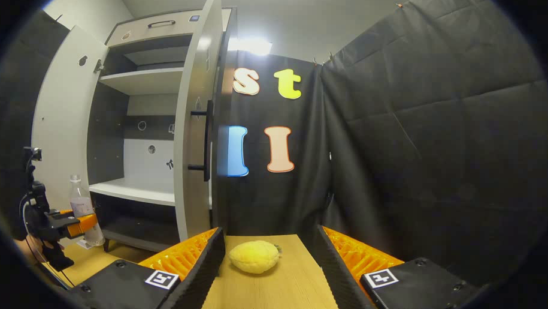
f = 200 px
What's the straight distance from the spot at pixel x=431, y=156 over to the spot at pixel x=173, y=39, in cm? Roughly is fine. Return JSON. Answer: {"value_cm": 105}
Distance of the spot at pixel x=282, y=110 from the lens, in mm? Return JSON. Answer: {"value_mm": 1135}
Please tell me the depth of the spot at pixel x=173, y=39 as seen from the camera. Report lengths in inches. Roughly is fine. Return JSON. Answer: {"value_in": 20}
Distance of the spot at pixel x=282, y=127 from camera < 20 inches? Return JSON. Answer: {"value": false}
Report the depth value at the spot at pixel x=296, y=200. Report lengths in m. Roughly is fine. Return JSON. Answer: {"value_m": 1.09}
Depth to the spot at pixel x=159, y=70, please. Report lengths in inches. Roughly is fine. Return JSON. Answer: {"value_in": 19}
